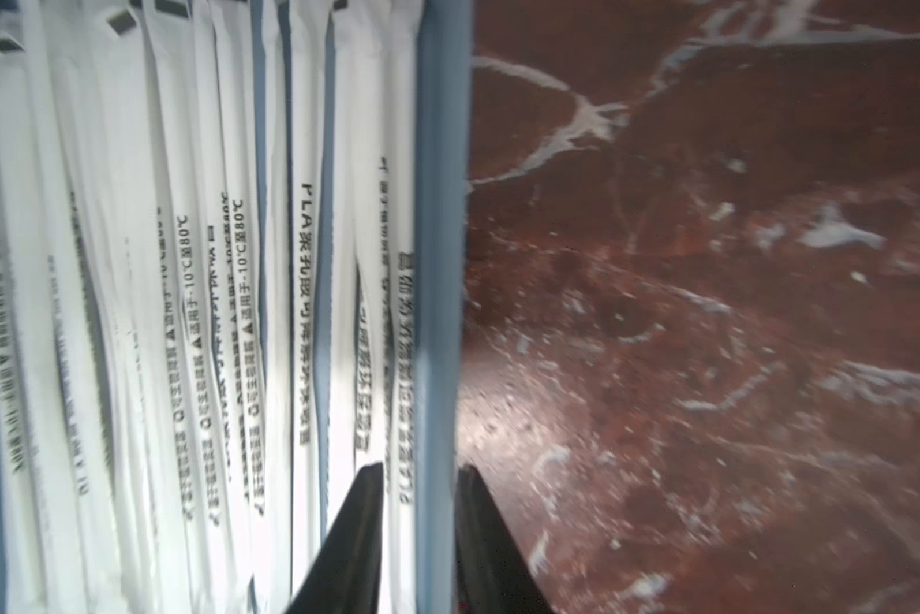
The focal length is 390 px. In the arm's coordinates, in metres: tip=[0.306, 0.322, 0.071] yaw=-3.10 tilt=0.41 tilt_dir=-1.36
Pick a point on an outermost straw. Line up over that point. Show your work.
Outermost straw: pixel (401, 341)
Going straight down, the gripper lands at: (428, 395)
Offset right in the image ≈ -0.010 m
Offset up in the image ≈ 0.020 m
Image right, in the arm's axes = (cos(yaw), sin(yaw)) = (cos(-3.10), sin(-3.10)) = (-0.999, -0.042)
Image up, in the arm's axes = (-sin(yaw), cos(yaw)) = (0.042, -0.999)
Move = offset right × image right + offset up × image up = -0.010 × (-0.999, -0.042) + 0.020 × (0.042, -0.999) = (0.011, -0.020) m
Goal = tip + move = (0.306, 0.322) + (0.011, -0.020) = (0.317, 0.302) m
Distance to move = √(0.011² + (-0.020)²) = 0.023 m
Lined up before the move (within 0.02 m)? 0.023 ≥ 0.02, so no
